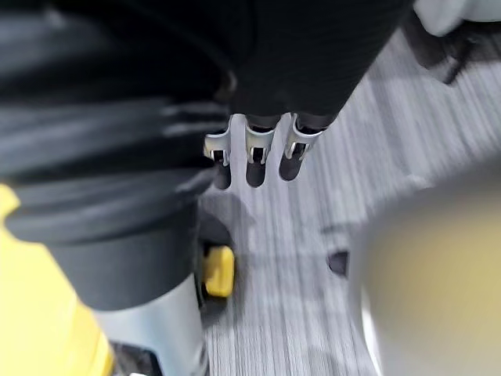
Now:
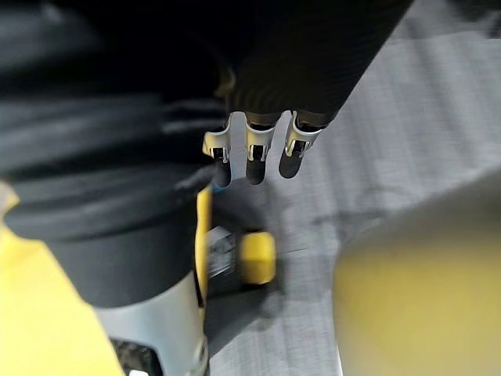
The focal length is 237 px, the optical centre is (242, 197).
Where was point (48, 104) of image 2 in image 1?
on the gripper
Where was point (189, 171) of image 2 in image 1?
on the gripper
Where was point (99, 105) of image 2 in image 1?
on the gripper
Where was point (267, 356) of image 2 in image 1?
[221, 362]
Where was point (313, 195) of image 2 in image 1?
[276, 215]
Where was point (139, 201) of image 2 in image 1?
on the gripper
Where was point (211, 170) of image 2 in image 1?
on the gripper
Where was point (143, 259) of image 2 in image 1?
on the gripper
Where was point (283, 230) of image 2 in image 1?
[247, 245]
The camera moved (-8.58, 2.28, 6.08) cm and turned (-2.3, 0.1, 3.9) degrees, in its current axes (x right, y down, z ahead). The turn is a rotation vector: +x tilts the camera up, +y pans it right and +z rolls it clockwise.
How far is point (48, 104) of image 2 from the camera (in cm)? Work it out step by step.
Match in image 1: it moves with the camera, so can't triangulate
Estimated depth: about 3.9 cm
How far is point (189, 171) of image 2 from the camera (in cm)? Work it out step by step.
Match in image 1: it moves with the camera, so can't triangulate
Estimated depth: about 5.4 cm
